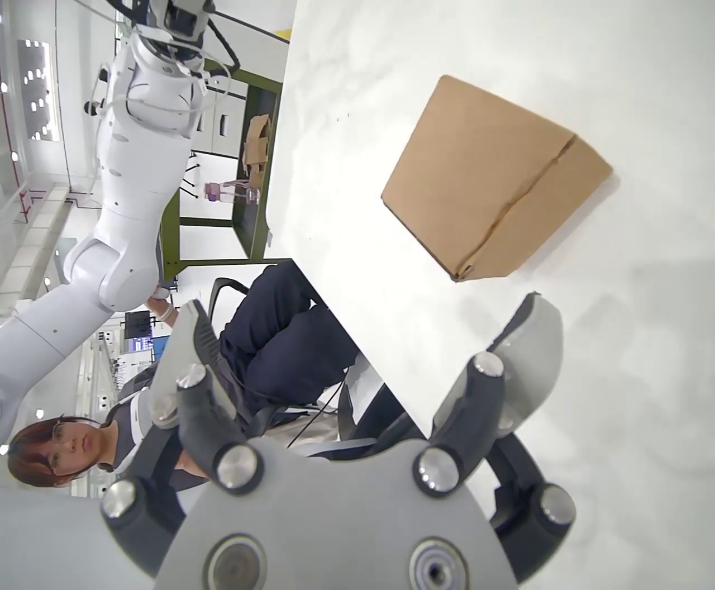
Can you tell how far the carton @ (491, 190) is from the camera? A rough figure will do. 13 centimeters
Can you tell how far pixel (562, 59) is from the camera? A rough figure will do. 15 centimeters
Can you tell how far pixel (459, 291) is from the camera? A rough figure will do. 23 centimeters
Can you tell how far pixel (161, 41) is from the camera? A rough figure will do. 25 centimeters
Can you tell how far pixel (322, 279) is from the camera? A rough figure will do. 43 centimeters
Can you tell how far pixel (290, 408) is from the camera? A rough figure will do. 75 centimeters
